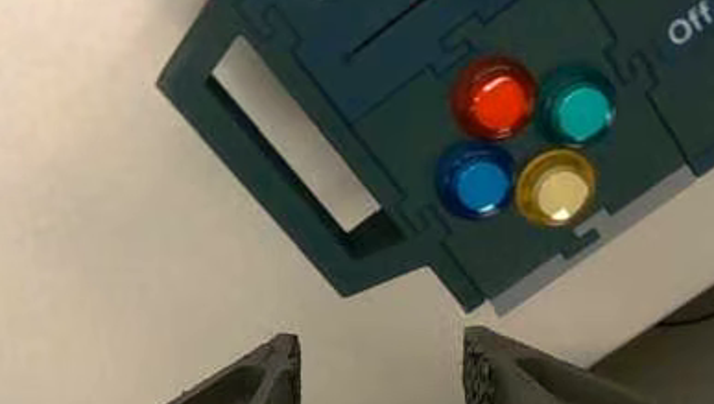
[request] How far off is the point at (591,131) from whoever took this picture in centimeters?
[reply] 31.4 centimetres
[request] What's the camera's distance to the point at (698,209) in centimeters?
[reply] 44.1 centimetres
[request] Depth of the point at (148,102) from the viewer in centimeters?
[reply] 38.4 centimetres
